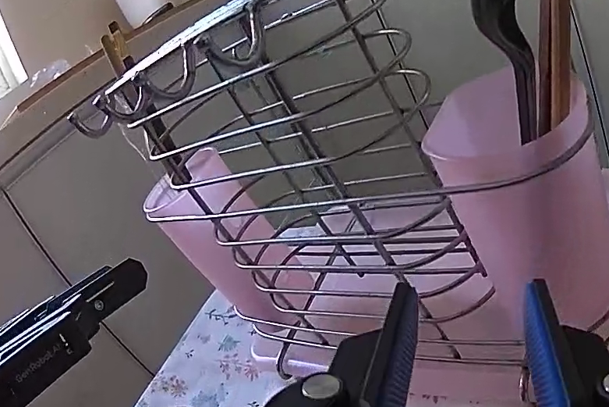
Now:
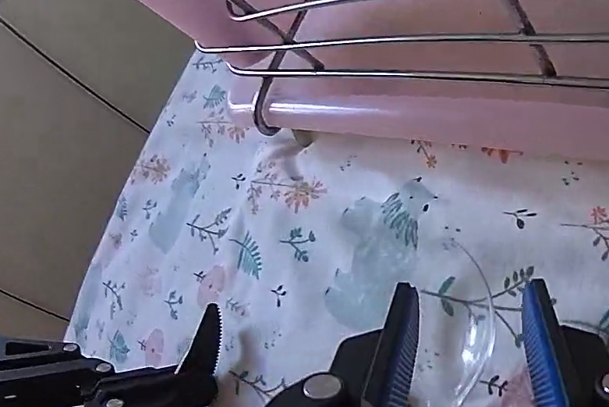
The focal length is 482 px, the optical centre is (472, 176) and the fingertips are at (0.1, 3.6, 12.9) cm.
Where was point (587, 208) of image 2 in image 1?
out of view
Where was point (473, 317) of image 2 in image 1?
out of view
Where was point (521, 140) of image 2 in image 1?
[445, 390]
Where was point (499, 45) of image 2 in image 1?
[432, 341]
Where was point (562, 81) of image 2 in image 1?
[465, 361]
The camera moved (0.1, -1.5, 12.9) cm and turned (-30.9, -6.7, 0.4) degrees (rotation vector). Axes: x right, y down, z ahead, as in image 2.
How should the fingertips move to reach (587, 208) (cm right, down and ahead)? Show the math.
Same point in image 1: out of view, so can't triangulate
Depth ≈ 14.6 cm
Right of the camera = (x − centre x) × depth ÷ focal length = (587 − 472) × 14.6 ÷ 482 = 3.5 cm
Down from the camera = (y − centre y) × depth ÷ focal length = (208 − 176) × 14.6 ÷ 482 = 1.0 cm
Offset = (right, down, depth) − fingertips = (3.5, 1.0, 14.6) − (0.1, 3.6, 12.9) = (3.4, -2.6, 1.7) cm
Between the fingers? no
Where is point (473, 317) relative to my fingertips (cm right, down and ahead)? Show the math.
Same point in image 1: out of view, so can't triangulate
Depth ≈ 14.5 cm
Right of the camera ≈ 0.0 cm
Down from the camera ≈ 4.4 cm
Offset = (right, down, depth) − fingertips = (0.0, 4.4, 14.5) − (0.1, 3.6, 12.9) = (-0.1, 0.8, 1.6) cm
Between the fingers? maybe
